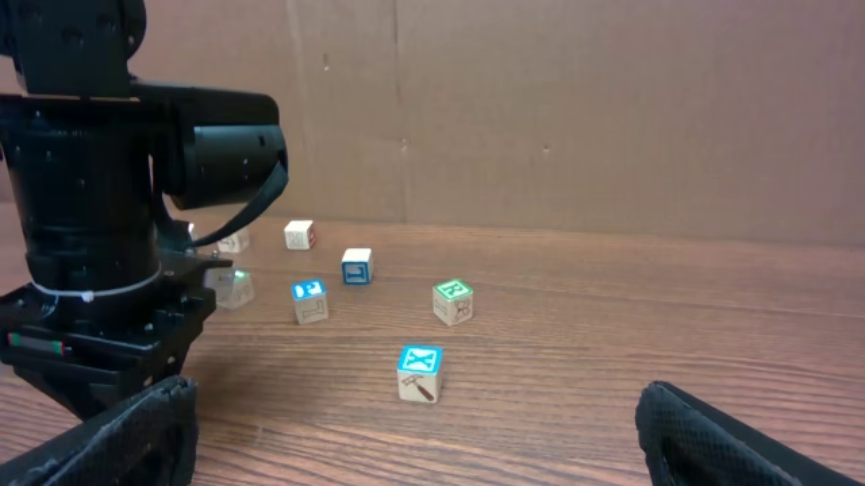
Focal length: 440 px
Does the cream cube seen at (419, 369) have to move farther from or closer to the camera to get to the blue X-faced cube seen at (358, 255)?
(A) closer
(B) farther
(B) farther
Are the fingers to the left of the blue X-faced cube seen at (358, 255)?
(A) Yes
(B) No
(B) No
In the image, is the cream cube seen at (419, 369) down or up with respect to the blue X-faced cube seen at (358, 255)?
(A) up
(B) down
(B) down
